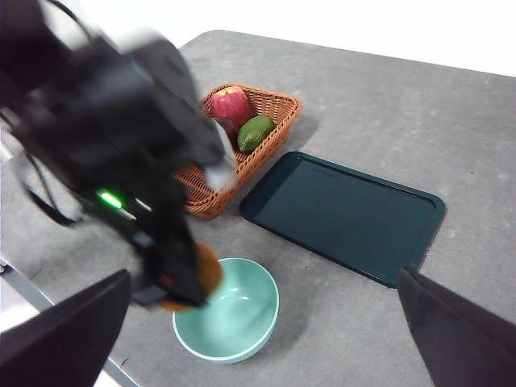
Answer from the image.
Q1. Distance from the end of the fingers to the dark tray @ (343, 214), please.
1: 28.4 centimetres
2: 13.0 centimetres
3: 19.2 centimetres
4: 42.0 centimetres
A1. 4: 42.0 centimetres

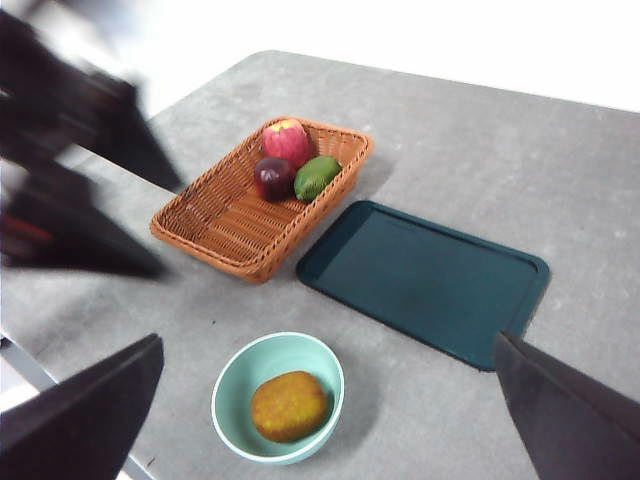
Q2. Distance from the end of the fingers to the yellow-brown fruit @ (288, 405), please.
1: 63.3 centimetres
2: 15.3 centimetres
3: 7.5 centimetres
4: 31.1 centimetres
A2. 4: 31.1 centimetres

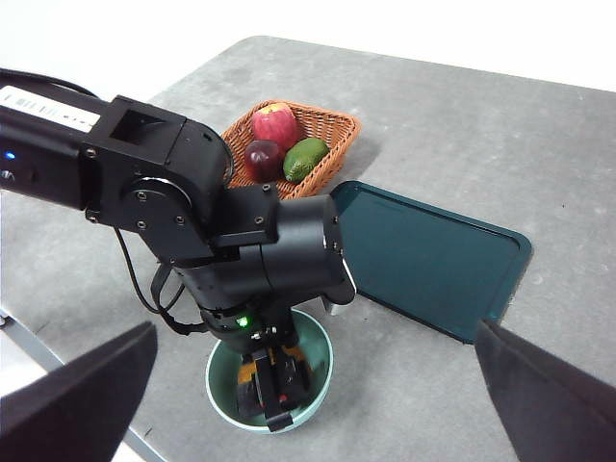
Q3. Distance from the end of the fingers to the bowl @ (318, 351), please.
1: 15.4 centimetres
2: 31.9 centimetres
A3. 2: 31.9 centimetres

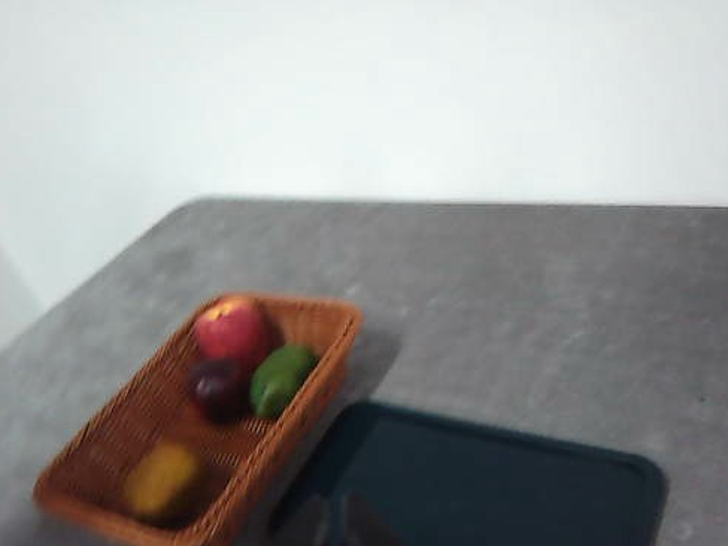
Q4. Distance from the end of the fingers to the yellow-brown fruit @ (163, 481), please.
1: 42.9 centimetres
2: 24.6 centimetres
A4. 1: 42.9 centimetres

